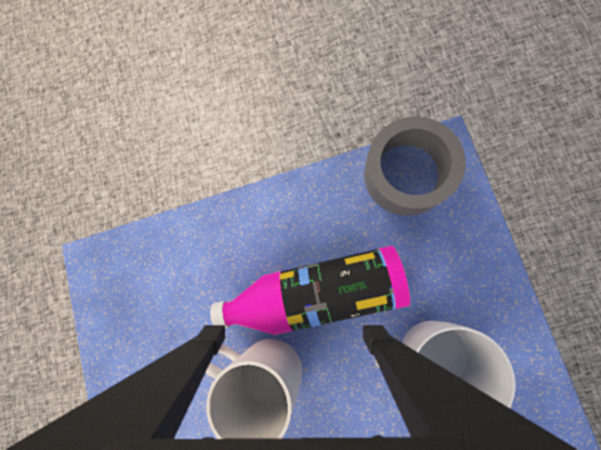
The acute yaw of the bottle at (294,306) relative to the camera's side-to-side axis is 13 deg.
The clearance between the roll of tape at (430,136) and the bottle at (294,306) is 43 millimeters.
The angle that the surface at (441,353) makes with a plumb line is 90 deg.
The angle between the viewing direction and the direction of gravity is 10 deg.
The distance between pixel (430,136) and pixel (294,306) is 242 millimeters.
